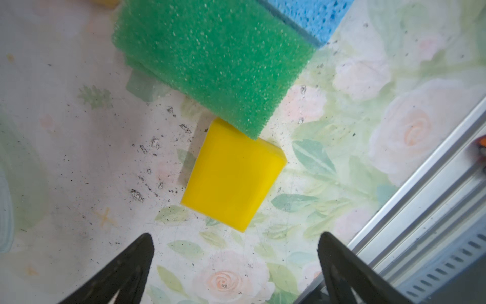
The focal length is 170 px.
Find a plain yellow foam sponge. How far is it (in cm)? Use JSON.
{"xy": [238, 166], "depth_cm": 15.0}
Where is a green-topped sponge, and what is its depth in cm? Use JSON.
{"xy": [216, 48], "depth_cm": 10.7}
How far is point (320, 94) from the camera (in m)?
0.150
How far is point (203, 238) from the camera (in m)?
0.214
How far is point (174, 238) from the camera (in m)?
0.218
